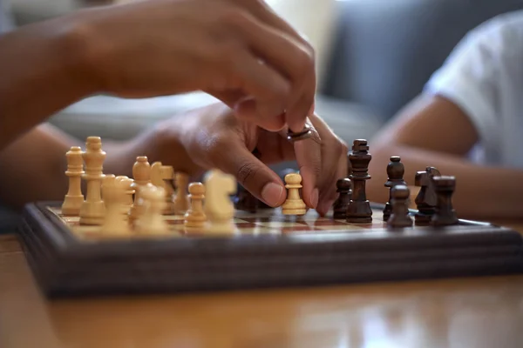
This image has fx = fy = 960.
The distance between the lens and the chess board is 62.0 centimetres.
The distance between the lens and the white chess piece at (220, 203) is 66.6 centimetres.
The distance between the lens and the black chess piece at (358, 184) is 83.2 centimetres.
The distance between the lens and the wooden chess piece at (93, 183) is 79.7 centimetres.
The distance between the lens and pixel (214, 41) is 68.7 centimetres.
